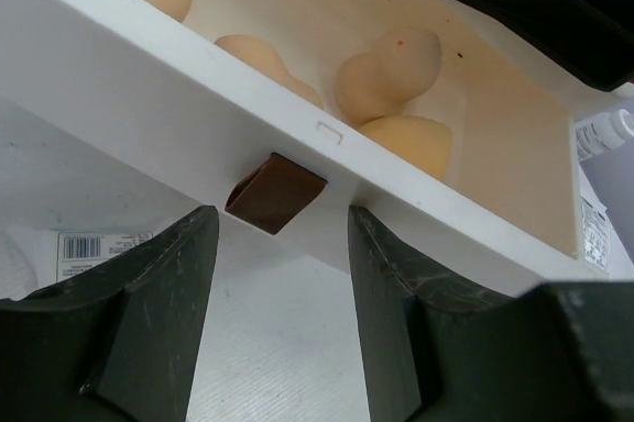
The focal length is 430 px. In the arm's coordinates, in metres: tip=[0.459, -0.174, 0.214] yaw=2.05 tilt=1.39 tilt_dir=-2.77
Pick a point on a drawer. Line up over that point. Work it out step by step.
Drawer: at (52, 36)
Where the gripper would land: (281, 216)
Gap right in the picture ≈ -0.080 m
Gap up in the picture ≈ 0.029 m
Picture right, in the arm's axes = (cos(yaw), sin(yaw)) = (cos(2.05), sin(2.05)) = (-0.461, 0.887)
Picture up, in the arm's axes = (-sin(yaw), cos(yaw)) = (-0.887, -0.461)
Move = gap right × picture right + gap up × picture up = -0.080 × (-0.461, 0.887) + 0.029 × (-0.887, -0.461) = (0.011, -0.084) m
New position = tip + move = (0.459, -0.174) + (0.011, -0.084) = (0.470, -0.258) m
Distance to move = √(0.011² + (-0.084)²) = 0.085 m
Already lined up (within 0.02 m)? 0.085 ≥ 0.02, so no
